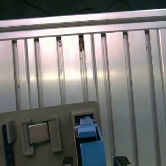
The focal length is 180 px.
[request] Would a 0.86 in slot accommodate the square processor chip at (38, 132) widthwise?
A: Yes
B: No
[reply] B
